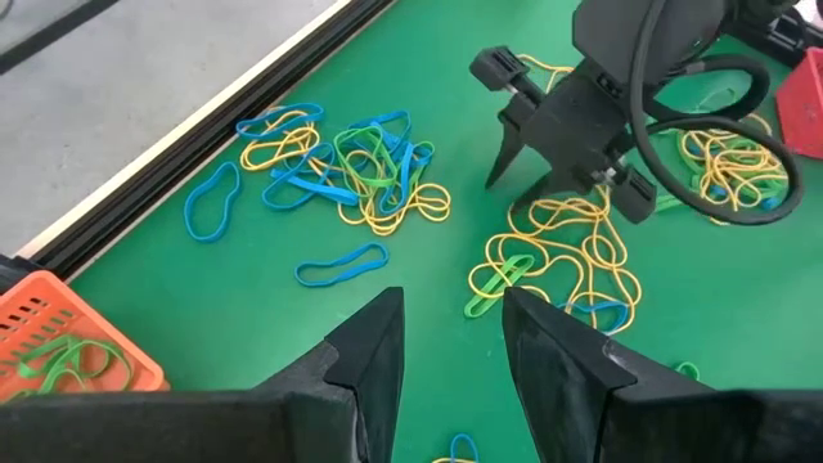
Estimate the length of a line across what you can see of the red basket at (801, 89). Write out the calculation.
Real size: about 10.1 cm
Edge pixels: (799, 64), (799, 153)
Size in pixels = 153 - 64 = 89 px
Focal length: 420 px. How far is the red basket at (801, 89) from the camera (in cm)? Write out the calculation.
Distance = focal length * real size / size in pixels = 420 * 10.1 / 89 = 47.7 cm
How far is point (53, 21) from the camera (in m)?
1.433
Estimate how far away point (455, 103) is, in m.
0.435
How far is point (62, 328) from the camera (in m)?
0.292
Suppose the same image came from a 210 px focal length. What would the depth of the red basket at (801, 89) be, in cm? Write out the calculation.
Distance = focal length * real size / size in pixels = 210 * 10.1 / 89 = 23.8 cm
